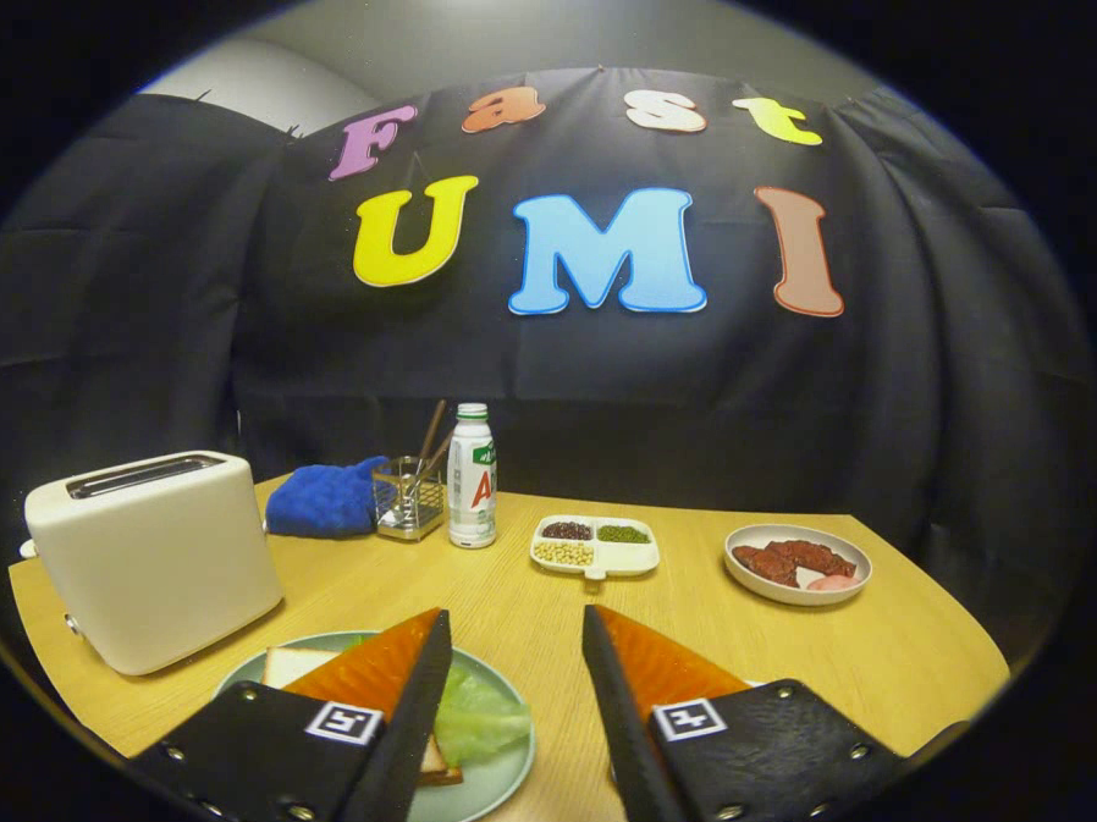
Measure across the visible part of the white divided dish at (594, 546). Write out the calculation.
Real span: about 16.2 cm
Opposite edges: (530, 545), (659, 551)
Span in the image = sqrt((659 - 530)^2 + (551 - 545)^2) = 129 px
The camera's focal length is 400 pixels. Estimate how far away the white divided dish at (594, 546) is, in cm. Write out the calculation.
Depth = focal length * real span / span in the image = 400 * 16.2 / 129 = 50.2 cm
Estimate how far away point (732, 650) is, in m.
0.27
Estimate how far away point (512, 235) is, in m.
0.67
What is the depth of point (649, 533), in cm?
51.4
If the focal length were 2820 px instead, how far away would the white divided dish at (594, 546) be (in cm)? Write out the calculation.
Depth = focal length * real span / span in the image = 2820 * 16.2 / 129 = 354.1 cm
